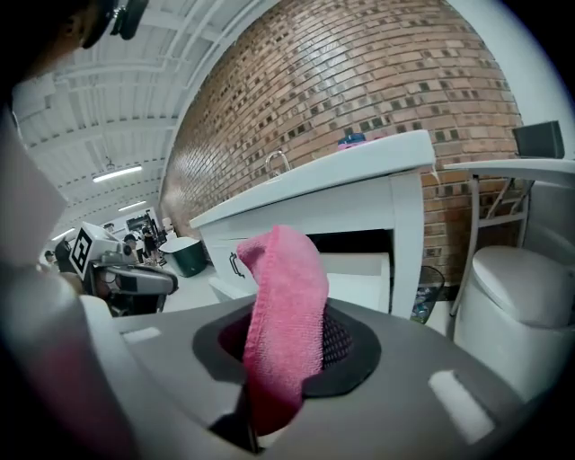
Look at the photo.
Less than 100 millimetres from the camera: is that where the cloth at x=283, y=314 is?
yes
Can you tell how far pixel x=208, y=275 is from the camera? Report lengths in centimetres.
193.4 centimetres
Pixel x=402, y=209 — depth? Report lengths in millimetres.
185 millimetres
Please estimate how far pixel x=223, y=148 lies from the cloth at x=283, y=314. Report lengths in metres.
1.441 metres
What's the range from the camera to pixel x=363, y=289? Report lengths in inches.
10.2 inches
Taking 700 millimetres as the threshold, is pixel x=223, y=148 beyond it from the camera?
yes
